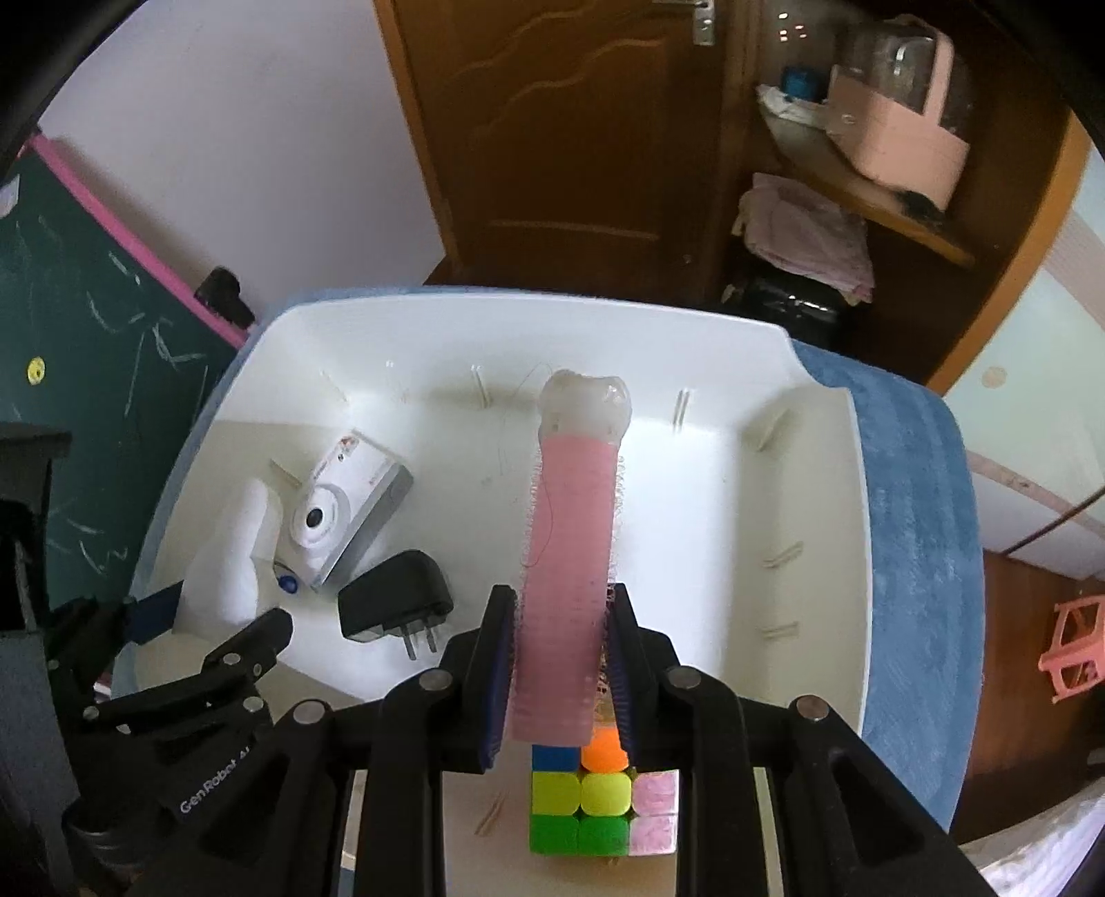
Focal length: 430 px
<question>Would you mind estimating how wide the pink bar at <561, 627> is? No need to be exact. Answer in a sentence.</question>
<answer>Side to side, the width of the pink bar at <561, 627> is about 2 centimetres.</answer>
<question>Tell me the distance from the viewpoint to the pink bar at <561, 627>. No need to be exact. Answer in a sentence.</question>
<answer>The pink bar at <561, 627> is at a depth of 11 centimetres.</answer>
